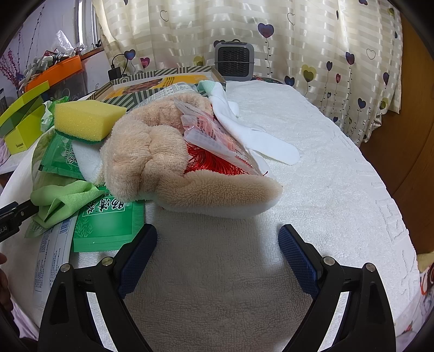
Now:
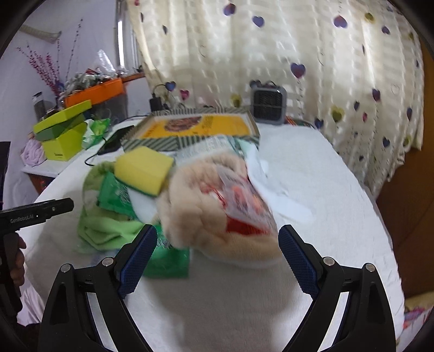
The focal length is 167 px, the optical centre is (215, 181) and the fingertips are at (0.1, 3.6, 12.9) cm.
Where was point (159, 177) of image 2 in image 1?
[102, 116]
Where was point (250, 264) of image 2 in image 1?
[229, 212]
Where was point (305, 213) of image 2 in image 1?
[289, 151]
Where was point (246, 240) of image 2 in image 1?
[218, 175]
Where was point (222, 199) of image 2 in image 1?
[180, 126]
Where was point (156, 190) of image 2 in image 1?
[98, 132]
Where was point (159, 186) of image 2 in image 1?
[101, 127]
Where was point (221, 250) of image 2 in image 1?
[182, 194]
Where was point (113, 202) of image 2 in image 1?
[57, 165]
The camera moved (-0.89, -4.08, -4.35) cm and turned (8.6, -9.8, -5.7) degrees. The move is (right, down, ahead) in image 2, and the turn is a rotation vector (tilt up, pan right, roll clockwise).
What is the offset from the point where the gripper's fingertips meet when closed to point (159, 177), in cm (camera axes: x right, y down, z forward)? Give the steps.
Match in image 1: (102, 116)
Lens distortion: too large to triangulate
Depth by eye: about 17.5 cm
Right of the camera: about -6.1 cm
Down from the camera: about -0.4 cm
Offset = (right, down, depth) - fingertips = (-6.1, -0.4, 17.5) - (0.1, 3.6, 12.9) = (-6.2, -4.0, 4.6) cm
Between the fingers? no
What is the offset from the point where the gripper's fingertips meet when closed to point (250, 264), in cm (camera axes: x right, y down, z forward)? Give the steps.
Match in image 1: (229, 212)
Lens distortion: too large to triangulate
Depth by eye: about 13.8 cm
Right of the camera: about 3.2 cm
Down from the camera: about 7.7 cm
Offset = (right, down, depth) - fingertips = (3.2, 7.7, 13.8) - (0.1, 3.6, 12.9) = (3.1, 4.1, 0.9) cm
Between the fingers? no
